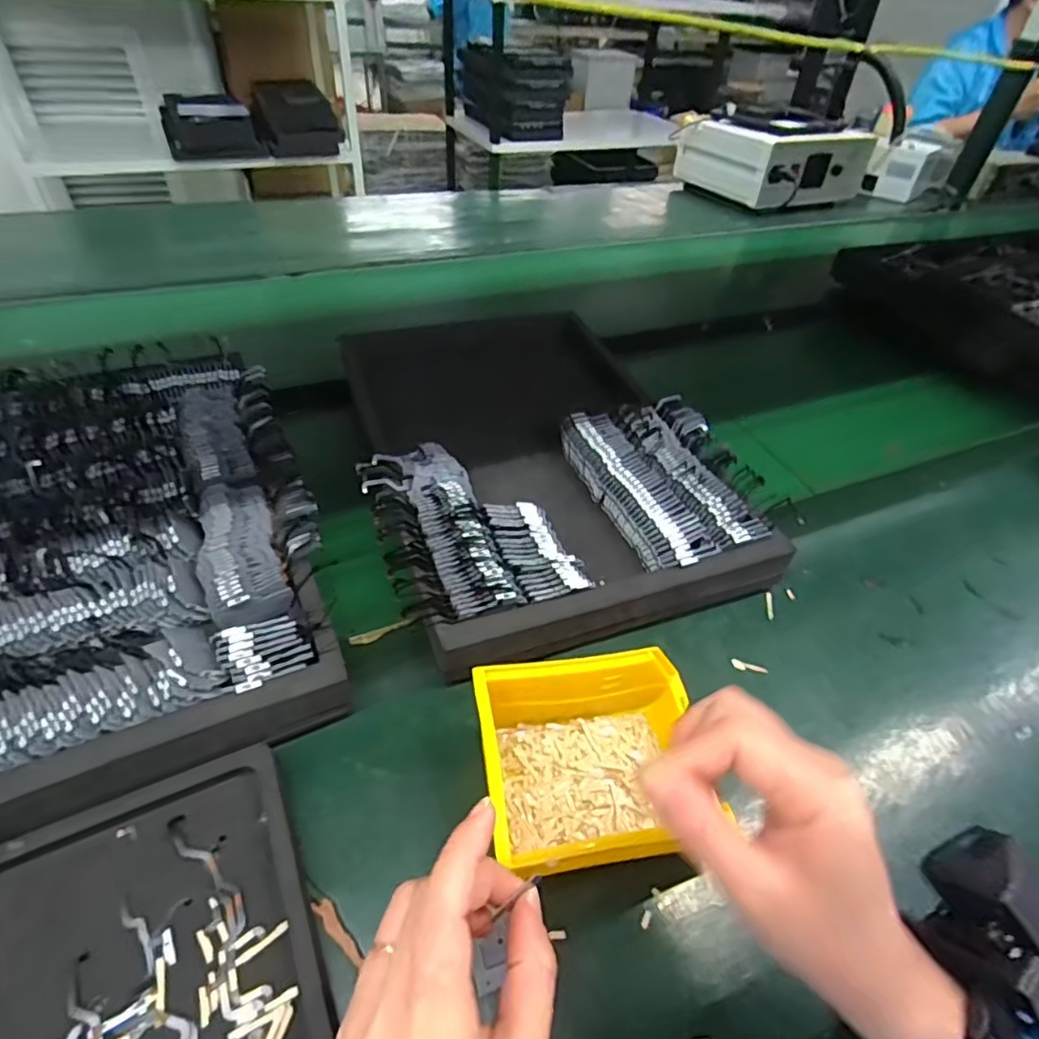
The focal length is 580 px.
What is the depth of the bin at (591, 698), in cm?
35.1
